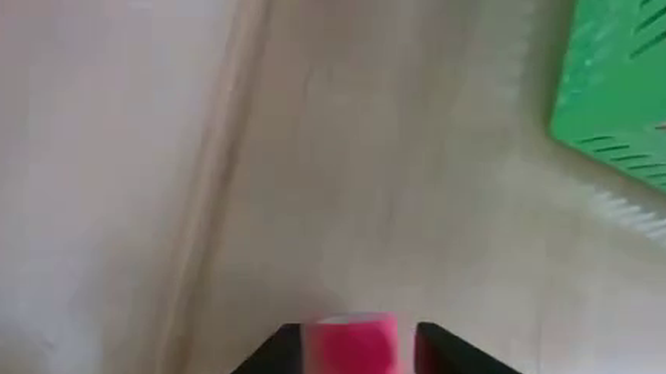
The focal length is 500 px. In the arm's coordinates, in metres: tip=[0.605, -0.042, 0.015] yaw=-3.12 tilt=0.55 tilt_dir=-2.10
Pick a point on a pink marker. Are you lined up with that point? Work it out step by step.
Pink marker: at (352, 347)
Going straight down, the gripper lands at: (369, 348)
Gap right in the picture: about -0.004 m
Gap up in the picture: about 0.001 m
Picture right, in the arm's axes = (cos(yaw), sin(yaw)) = (cos(-3.12), sin(-3.12)) = (-1.000, -0.022)
Picture up, in the arm's axes = (-sin(yaw), cos(yaw)) = (0.022, -1.000)
Move = gap right * picture right + gap up * picture up = -0.004 * (-1.000, -0.022) + 0.001 * (0.022, -1.000) = (0.004, -0.001) m
Goal = tip + move = (0.605, -0.042) + (0.004, -0.001) = (0.609, -0.043) m
Length of the move = sqrt(0.004^2 + (-0.001)^2) = 0.004 m
Lined up (within 0.02 m)? 0.004 < 0.02, so yes
